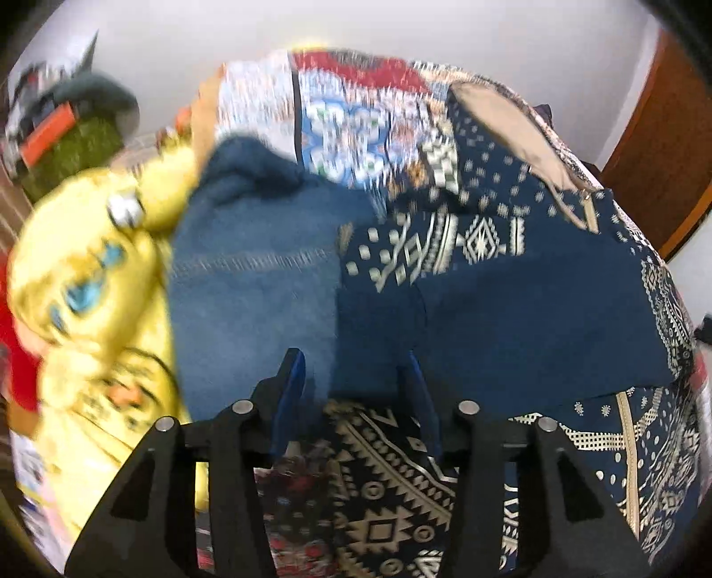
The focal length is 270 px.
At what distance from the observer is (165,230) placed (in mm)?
225

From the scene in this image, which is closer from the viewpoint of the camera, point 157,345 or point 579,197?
point 157,345

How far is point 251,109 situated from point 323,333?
0.275 m

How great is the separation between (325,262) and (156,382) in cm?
17.9

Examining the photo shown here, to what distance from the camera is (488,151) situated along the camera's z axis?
0.270 m

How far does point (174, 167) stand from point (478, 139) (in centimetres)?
36.9

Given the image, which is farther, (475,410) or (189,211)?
(189,211)

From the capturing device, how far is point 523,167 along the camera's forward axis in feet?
0.810

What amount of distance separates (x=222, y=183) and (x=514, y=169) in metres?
0.308

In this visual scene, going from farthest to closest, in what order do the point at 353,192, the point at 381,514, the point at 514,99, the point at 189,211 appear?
the point at 514,99 → the point at 353,192 → the point at 189,211 → the point at 381,514

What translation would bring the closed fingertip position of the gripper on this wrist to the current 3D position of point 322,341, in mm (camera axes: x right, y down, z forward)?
(-25, 5, 66)

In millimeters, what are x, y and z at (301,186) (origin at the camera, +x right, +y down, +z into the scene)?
(-61, -112, 284)

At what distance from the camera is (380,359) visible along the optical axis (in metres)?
0.156

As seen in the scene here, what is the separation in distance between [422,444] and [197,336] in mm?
171

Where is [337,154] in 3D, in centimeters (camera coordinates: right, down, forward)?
(-2.4, -16.9, 31.7)

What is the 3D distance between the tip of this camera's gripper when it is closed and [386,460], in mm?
70

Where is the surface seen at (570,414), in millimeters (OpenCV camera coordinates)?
(155, 93, 136)

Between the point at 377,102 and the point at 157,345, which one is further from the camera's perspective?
the point at 377,102

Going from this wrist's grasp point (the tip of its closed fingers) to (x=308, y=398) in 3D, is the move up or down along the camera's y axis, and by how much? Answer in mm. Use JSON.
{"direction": "down", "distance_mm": 35}

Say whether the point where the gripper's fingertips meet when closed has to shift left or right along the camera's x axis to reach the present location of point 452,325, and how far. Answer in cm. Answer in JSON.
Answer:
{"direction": "right", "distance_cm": 6.3}

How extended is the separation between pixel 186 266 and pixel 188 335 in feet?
0.191

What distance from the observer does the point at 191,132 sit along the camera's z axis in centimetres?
25.7

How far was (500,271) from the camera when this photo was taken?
194mm

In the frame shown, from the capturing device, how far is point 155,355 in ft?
0.550

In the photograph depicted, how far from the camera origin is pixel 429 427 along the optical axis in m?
0.075

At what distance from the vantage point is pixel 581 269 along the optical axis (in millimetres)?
185

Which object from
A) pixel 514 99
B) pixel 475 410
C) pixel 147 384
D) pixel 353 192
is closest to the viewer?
pixel 475 410
